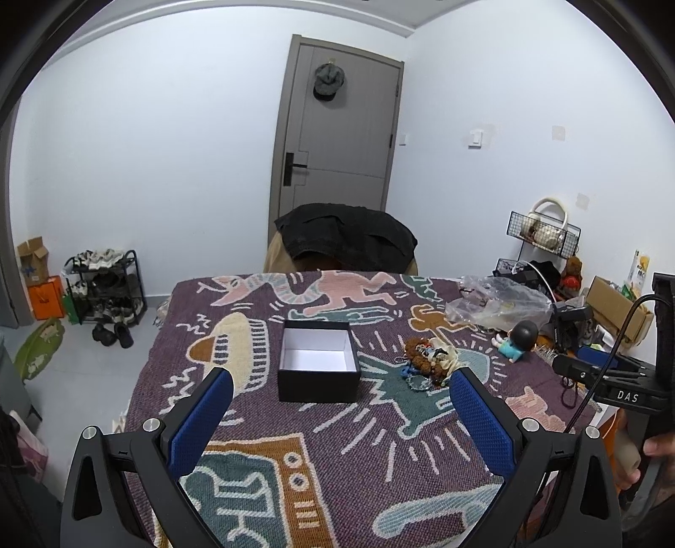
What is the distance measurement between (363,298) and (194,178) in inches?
58.51

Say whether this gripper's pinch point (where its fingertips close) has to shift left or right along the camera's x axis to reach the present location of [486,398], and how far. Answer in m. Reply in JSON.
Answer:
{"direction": "right", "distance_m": 0.056}

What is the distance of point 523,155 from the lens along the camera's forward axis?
30.73 inches

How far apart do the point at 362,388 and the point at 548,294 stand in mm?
714

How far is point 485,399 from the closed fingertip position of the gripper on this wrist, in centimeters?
7.4

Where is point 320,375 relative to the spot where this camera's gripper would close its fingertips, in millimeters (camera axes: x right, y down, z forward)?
(-23, 64, 170)

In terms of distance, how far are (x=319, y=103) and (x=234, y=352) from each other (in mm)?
1723

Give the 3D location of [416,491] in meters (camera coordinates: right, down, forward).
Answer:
(0.083, 0.216, 0.213)

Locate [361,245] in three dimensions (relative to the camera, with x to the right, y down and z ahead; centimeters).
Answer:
(7.3, -16.0, 84.9)

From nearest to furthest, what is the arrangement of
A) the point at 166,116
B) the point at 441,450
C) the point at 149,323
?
the point at 441,450, the point at 166,116, the point at 149,323

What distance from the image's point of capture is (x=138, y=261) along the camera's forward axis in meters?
1.466

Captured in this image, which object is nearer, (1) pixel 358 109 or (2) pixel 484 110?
(2) pixel 484 110

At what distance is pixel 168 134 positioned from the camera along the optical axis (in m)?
1.177

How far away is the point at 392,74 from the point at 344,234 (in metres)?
1.626

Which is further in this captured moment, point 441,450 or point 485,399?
point 441,450

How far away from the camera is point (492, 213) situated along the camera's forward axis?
39.75 inches

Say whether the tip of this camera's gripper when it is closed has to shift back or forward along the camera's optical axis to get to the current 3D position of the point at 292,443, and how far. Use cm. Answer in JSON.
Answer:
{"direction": "forward", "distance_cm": 13.1}

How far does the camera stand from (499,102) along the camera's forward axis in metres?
0.803

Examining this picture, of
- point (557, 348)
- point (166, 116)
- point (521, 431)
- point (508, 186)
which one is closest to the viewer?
point (521, 431)

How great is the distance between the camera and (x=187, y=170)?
1349mm

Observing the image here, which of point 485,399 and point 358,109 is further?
point 358,109

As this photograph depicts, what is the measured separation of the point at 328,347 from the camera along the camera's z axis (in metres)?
0.422

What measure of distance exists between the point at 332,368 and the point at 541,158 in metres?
1.095

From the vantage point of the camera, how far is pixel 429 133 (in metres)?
1.337

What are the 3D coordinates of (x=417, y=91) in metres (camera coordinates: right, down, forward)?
(0.540, -1.414, 1.349)

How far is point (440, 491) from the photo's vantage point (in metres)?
0.210

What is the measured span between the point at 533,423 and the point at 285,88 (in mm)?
1907
